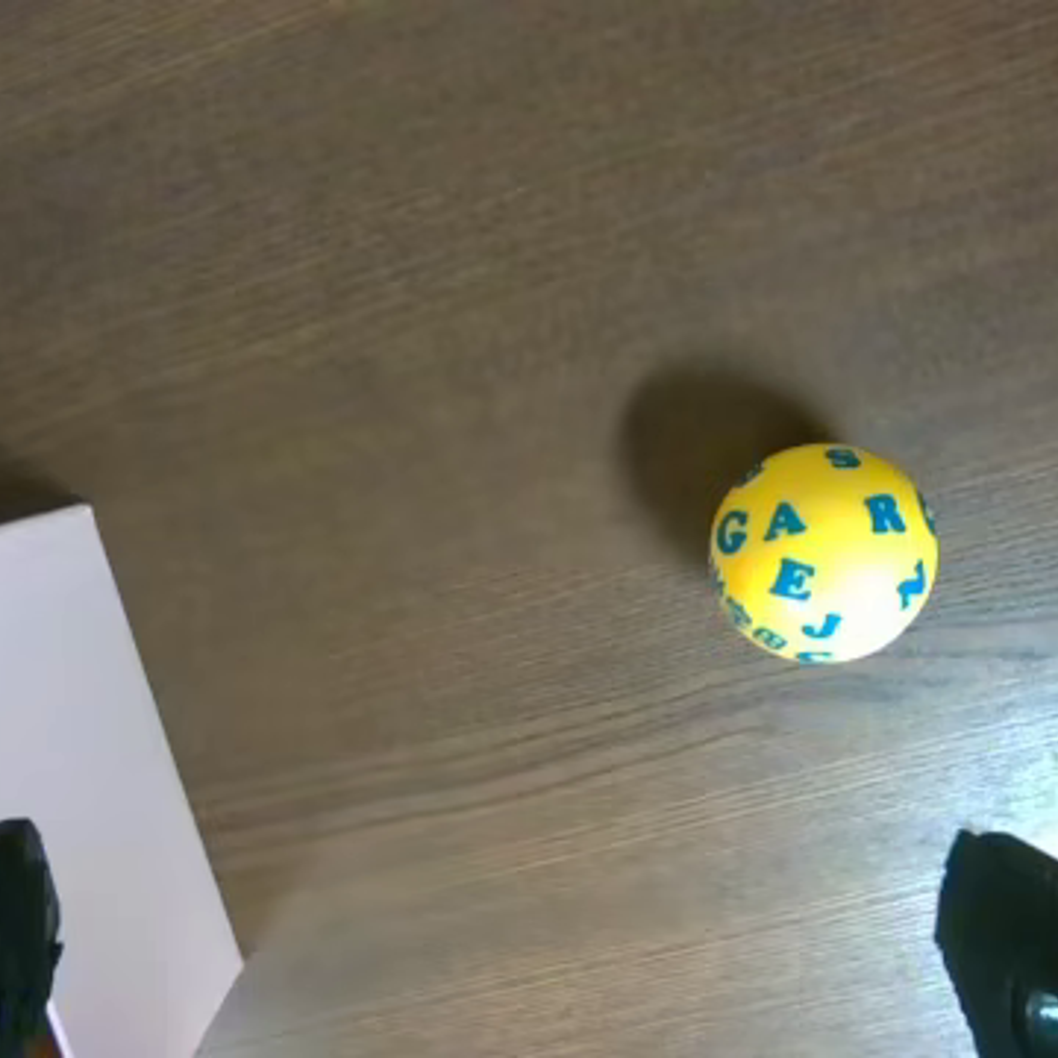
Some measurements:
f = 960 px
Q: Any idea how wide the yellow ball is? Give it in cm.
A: Approximately 6.2 cm.
